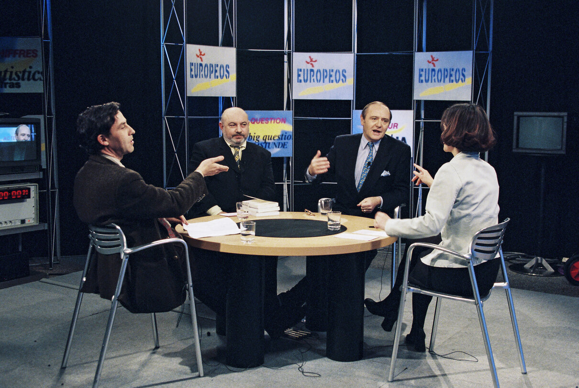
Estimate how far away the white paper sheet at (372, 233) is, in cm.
309.2
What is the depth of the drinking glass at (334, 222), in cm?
315.4
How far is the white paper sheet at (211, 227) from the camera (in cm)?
312.1
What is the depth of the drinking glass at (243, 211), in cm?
350.7
